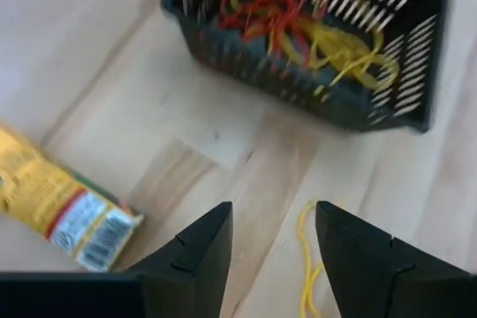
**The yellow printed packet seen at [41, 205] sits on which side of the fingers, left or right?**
Left.

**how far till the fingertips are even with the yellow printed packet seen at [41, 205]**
0.020 m.

